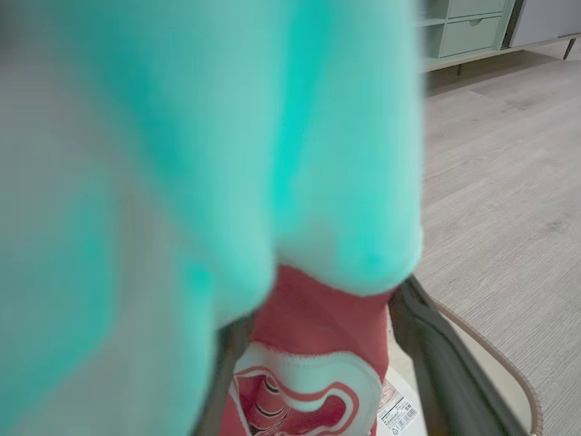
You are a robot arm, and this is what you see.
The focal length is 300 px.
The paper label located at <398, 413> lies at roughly 47.5 cm from the camera.
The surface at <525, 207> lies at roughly 83.1 cm from the camera.
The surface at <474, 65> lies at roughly 187.5 cm from the camera.
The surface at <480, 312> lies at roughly 60.3 cm from the camera.
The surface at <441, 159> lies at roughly 106.3 cm from the camera.
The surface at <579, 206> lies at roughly 81.5 cm from the camera.
